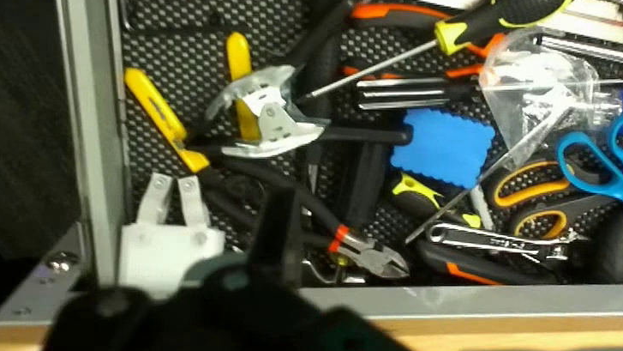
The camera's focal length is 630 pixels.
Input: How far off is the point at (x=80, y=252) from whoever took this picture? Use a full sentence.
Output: Relative to the camera, the point at (x=80, y=252) sits at a depth of 46.9 centimeters.
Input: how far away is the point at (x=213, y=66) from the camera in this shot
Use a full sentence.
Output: From the viewpoint of this photo, the point at (x=213, y=66) is 43.8 centimeters away.
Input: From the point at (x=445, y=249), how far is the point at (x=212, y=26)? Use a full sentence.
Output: As the crow flies, the point at (x=445, y=249) to the point at (x=212, y=26) is 22.7 centimeters.
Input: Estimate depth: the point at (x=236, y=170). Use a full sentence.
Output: The point at (x=236, y=170) sits 44.3 centimeters from the camera.
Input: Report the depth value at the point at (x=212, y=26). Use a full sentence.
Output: From where the picture was taken, the point at (x=212, y=26) is about 43.0 centimeters away.
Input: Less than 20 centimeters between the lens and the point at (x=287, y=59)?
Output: No
